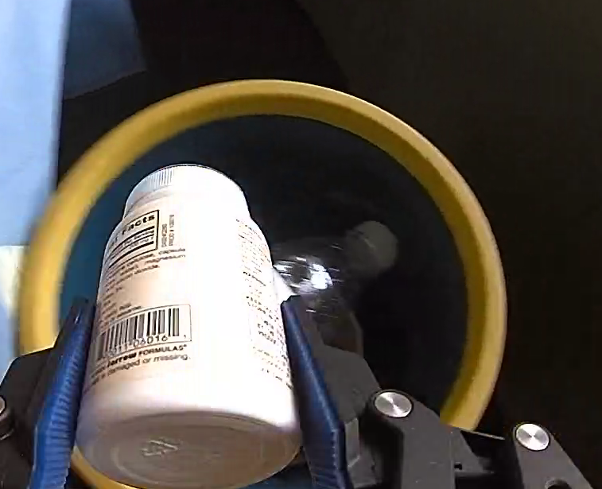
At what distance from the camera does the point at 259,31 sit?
1086 mm

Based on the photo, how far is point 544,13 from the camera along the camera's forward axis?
0.39 m

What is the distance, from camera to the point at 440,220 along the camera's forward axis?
25.0cm

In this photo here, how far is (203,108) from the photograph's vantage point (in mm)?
254

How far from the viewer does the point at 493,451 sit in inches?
3.13

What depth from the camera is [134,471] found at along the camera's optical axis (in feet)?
0.31

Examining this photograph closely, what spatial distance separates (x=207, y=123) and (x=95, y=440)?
208 millimetres

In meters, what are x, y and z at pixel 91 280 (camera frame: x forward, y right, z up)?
(0.253, -0.115, -0.021)

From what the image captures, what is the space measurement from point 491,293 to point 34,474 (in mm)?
207

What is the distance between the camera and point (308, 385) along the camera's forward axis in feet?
0.30

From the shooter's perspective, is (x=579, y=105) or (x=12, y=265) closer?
(x=12, y=265)

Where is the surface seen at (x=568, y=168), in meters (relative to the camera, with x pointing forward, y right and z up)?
(0.449, 0.283, 0.067)

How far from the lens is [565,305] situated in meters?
0.52

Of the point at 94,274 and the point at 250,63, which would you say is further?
the point at 250,63

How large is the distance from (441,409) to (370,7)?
702mm

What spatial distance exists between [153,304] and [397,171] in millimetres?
193

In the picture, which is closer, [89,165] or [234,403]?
[234,403]

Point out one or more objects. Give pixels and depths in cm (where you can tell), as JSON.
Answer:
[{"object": "yellow-rimmed bin", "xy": [464, 227], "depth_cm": 23.8}, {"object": "white pill bottle", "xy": [186, 307], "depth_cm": 9.4}, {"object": "clear plastic bottle", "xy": [333, 271]}]
